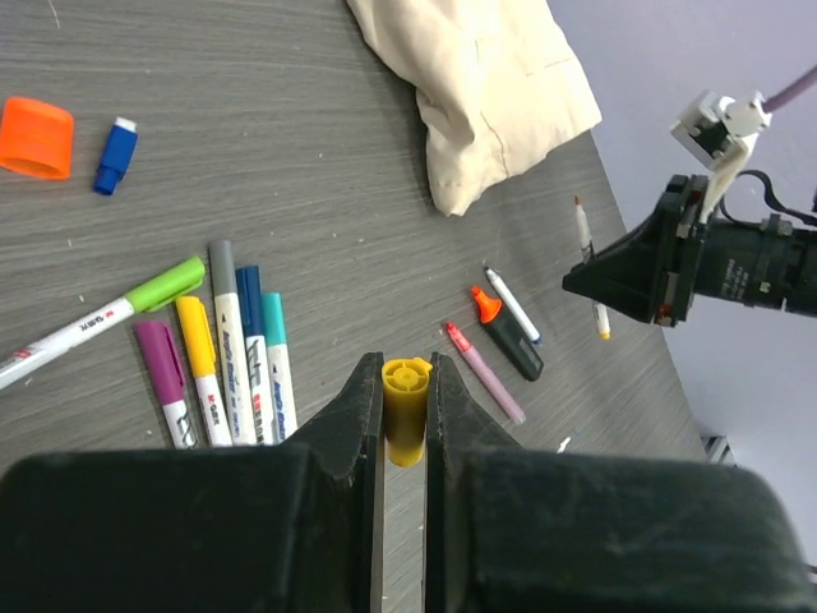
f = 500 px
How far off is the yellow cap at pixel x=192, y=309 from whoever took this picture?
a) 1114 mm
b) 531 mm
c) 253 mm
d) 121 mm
c

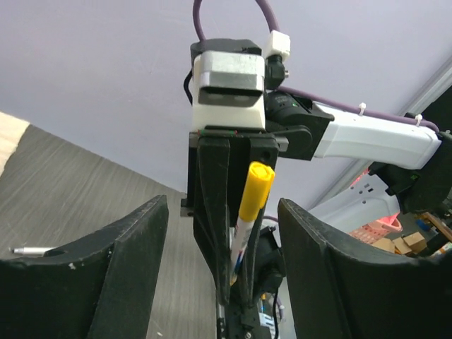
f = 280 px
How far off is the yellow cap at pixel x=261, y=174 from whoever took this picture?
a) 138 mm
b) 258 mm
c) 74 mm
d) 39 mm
a

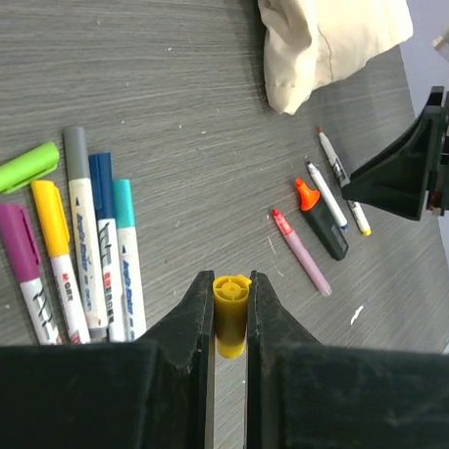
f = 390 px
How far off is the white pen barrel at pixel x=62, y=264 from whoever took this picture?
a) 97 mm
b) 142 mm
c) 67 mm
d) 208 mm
d

